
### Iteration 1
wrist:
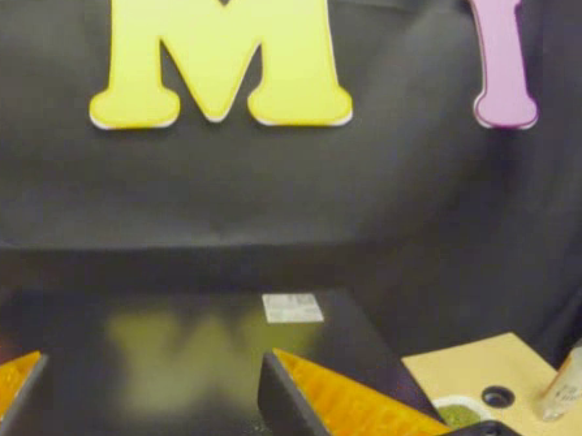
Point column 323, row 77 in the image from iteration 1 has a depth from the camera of 55.2 centimetres.

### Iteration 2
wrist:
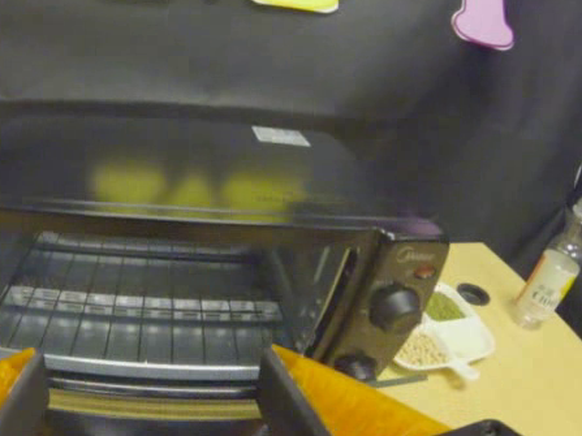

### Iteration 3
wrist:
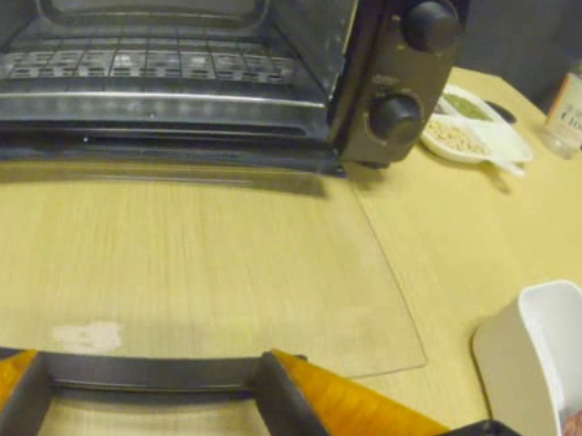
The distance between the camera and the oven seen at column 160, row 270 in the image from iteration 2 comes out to 39.9 centimetres.

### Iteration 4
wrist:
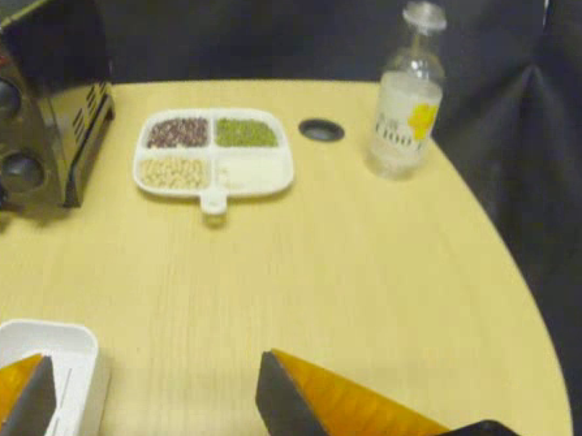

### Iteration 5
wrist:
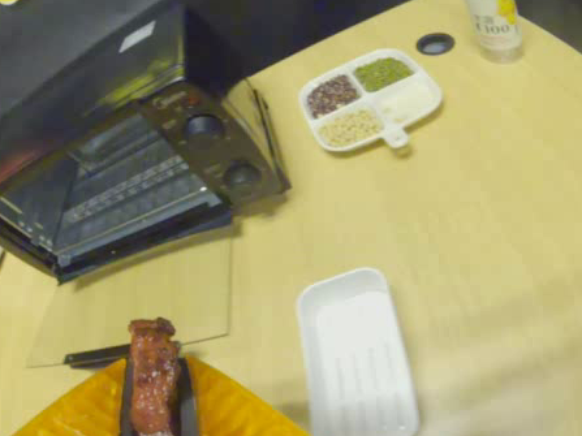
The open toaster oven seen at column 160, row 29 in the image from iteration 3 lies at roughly 36.3 centimetres from the camera.
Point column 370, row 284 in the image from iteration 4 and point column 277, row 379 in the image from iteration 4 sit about 20.4 centimetres from each other.
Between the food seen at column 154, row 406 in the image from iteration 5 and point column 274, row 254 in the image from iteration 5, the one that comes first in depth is the food seen at column 154, row 406 in the image from iteration 5.
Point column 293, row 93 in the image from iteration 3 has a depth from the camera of 29.8 centimetres.
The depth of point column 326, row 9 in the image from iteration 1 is 53.5 centimetres.
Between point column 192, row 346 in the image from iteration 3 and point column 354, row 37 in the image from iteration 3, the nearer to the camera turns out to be point column 192, row 346 in the image from iteration 3.
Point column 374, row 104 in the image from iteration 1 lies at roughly 57.8 centimetres from the camera.
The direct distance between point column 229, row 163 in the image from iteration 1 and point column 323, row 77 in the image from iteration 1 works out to 19.1 centimetres.
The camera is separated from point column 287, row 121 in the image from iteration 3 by 28.6 centimetres.
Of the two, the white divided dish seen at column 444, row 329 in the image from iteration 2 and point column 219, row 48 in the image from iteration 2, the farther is point column 219, row 48 in the image from iteration 2.
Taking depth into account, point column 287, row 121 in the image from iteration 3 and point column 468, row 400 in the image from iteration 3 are 23.7 centimetres apart.
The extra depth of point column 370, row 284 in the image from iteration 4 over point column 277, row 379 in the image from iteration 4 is 19.3 centimetres.
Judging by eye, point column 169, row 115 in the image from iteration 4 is 47.9 centimetres from the camera.
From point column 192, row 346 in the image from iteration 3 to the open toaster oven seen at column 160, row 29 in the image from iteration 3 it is 34.5 centimetres.
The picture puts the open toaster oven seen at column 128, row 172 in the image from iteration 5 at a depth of 55.1 centimetres.
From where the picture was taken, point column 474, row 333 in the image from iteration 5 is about 30.2 centimetres away.
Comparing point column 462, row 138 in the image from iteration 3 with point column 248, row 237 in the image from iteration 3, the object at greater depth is point column 462, row 138 in the image from iteration 3.
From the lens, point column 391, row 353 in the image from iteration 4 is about 28.2 centimetres away.
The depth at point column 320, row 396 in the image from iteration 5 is 31.4 centimetres.
